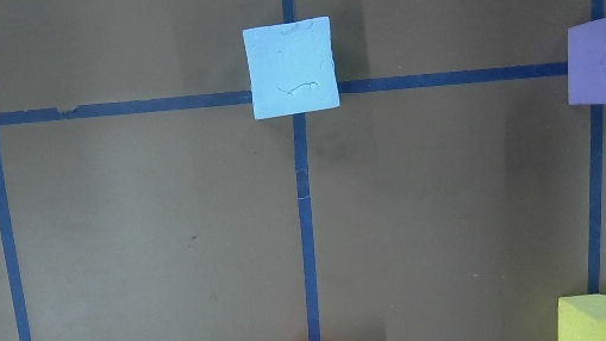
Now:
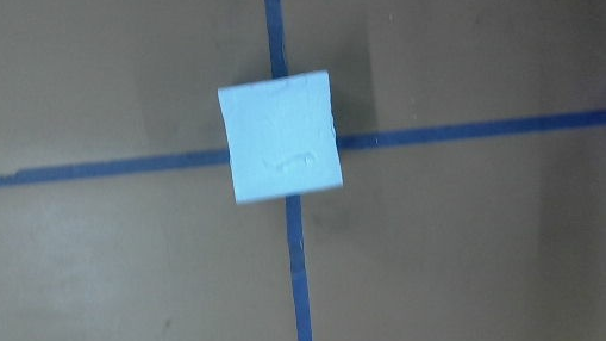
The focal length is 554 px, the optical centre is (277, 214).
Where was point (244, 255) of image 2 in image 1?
[259, 181]
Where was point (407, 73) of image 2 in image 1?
[394, 30]
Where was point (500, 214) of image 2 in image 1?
[471, 149]
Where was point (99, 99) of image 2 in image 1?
[145, 48]
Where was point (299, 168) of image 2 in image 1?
[305, 94]
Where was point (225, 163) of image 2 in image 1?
[245, 102]
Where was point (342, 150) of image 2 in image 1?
[340, 93]
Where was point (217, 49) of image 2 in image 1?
[241, 8]
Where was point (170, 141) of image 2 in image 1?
[201, 83]
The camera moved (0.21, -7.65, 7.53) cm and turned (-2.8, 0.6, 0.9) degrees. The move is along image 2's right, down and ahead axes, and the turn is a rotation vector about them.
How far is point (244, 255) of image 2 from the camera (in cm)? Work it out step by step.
In image 1: (259, 181)
Lens distortion: small
Corrected for the turn = (259, 181) rotated by (2.8, -0.6, -0.9) degrees = (252, 154)
Disparity in y = 154 - 255 = -101 px
Pixels from centre = 154 - 214 = -60 px
Depth = (focal length * move down - pixels from centre * move ahead) / disparity = (554 * (-7.65) - (-60) * 7.53) / (-101) = (-4238.1 - (-451.8)) / (-101) = -3786.3 / (-101) = 37.5 cm
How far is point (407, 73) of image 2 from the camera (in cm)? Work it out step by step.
In image 1: (394, 30)
Lens distortion: small
Corrected for the turn = (394, 30) rotated by (2.8, -0.6, -0.9) degrees = (387, -2)
Disparity in y = -2 - 73 = -75 px
Pixels from centre = -2 - 214 = -216 px
Depth = (focal length * move down - pixels from centre * move ahead) / disparity = (554 * (-7.65) - (-216) * 7.53) / (-75) = (-4238.1 - (-1626.48)) / (-75) = -2611.62 / (-75) = 34.8 cm
